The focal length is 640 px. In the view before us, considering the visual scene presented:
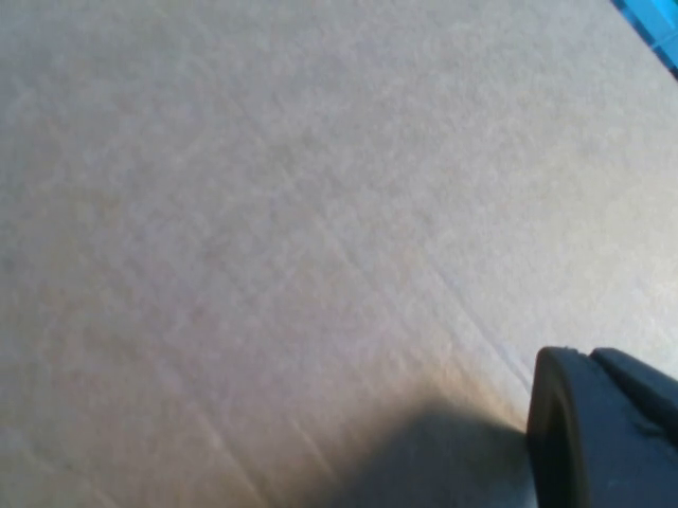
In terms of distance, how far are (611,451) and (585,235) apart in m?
0.08

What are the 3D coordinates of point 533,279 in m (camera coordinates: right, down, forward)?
(0.041, 0.004, 0.139)

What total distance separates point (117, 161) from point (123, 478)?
0.05 m

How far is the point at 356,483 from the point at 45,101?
0.254 feet

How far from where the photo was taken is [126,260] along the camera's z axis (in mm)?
97

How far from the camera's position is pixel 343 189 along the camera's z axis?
4.90 inches

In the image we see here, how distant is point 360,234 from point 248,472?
0.160 feet

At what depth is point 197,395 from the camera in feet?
0.31

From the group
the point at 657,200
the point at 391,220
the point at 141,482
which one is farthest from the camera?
the point at 657,200

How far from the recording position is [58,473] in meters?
0.08

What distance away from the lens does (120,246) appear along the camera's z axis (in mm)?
98

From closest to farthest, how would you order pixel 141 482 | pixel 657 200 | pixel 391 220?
1. pixel 141 482
2. pixel 391 220
3. pixel 657 200

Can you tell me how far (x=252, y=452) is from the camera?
9.4cm

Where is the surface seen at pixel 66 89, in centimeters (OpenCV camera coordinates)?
(-4.5, -2.8, 10.5)

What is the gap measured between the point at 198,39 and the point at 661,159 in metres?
0.14

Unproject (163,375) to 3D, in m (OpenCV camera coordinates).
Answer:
(-0.025, 0.016, 0.093)

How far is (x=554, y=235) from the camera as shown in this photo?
149 millimetres

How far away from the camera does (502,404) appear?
120 mm

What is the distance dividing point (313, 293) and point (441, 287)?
0.094 feet

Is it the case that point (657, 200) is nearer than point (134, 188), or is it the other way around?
point (134, 188)

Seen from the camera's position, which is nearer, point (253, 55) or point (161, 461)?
point (161, 461)

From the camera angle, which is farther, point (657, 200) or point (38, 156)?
point (657, 200)

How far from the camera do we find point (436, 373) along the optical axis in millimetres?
117
